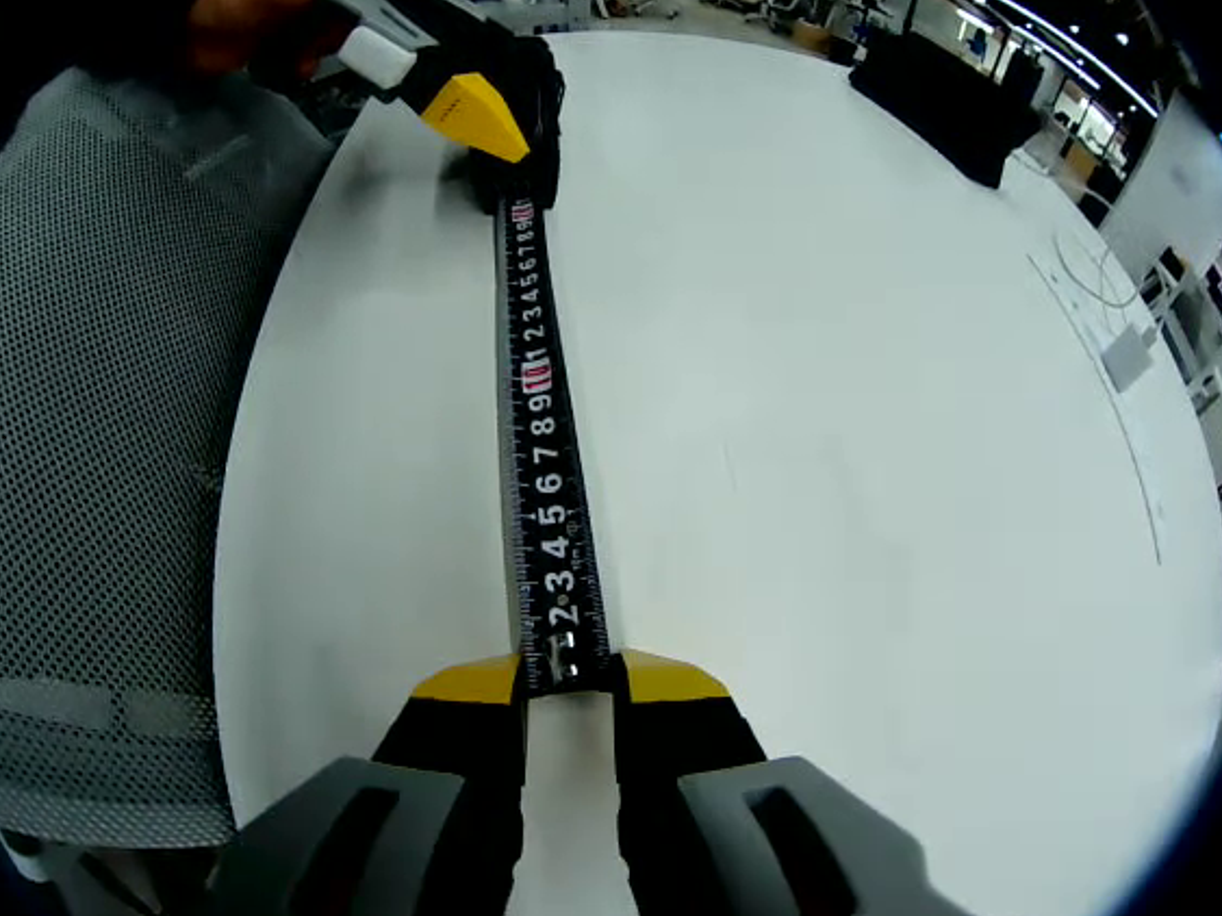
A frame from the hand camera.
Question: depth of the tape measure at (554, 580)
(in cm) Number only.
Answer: 12.6

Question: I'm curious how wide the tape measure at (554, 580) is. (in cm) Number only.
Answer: 2.4

